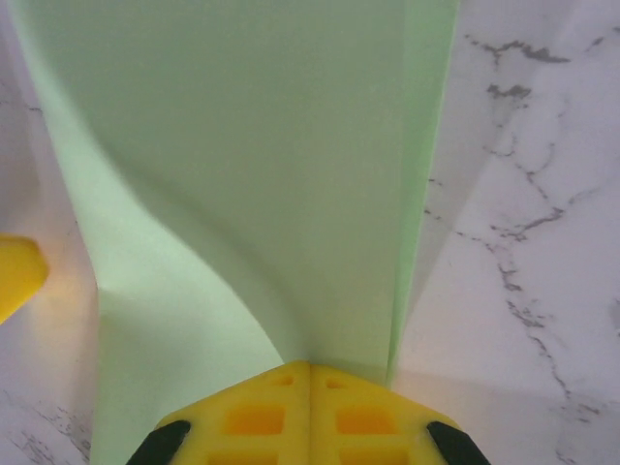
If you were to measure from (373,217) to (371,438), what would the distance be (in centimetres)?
4.0

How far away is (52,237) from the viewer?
131 mm

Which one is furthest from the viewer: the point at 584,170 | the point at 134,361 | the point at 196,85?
the point at 134,361

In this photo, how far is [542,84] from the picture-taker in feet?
0.204

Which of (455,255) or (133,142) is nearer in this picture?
(455,255)

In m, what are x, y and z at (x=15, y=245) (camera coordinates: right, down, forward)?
(-0.092, 0.003, 0.118)

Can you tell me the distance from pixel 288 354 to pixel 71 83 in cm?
10.1

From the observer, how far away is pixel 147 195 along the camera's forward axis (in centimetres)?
10.5

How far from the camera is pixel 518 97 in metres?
0.064

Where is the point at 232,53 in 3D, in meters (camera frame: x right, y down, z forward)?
(-0.017, -0.041, 0.085)

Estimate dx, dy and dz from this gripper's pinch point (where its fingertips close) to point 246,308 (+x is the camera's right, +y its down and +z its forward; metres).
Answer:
(-0.017, -0.018, 0.003)

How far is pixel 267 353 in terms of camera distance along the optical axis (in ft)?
0.316

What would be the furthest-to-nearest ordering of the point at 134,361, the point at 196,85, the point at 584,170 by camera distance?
the point at 134,361
the point at 196,85
the point at 584,170

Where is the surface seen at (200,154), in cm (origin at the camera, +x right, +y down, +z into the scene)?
(-2.7, -2.0, 9.5)

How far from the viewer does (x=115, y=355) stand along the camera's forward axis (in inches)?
4.93

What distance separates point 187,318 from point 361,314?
5.2 centimetres

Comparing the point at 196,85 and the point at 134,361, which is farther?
the point at 134,361

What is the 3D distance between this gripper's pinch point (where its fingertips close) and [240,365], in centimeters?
2.1

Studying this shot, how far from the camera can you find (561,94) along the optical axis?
0.201 ft

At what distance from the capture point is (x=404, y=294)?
0.079 meters

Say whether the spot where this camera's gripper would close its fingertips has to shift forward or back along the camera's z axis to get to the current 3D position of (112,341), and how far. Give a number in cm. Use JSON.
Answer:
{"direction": "forward", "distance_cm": 3.2}

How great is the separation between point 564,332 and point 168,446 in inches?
2.70

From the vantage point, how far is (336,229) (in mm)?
82

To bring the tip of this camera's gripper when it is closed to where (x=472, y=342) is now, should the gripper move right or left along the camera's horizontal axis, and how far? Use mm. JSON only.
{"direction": "right", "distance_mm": 31}

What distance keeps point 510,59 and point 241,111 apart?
0.055 metres

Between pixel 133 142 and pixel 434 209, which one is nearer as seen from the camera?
pixel 434 209

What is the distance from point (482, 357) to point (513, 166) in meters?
0.037
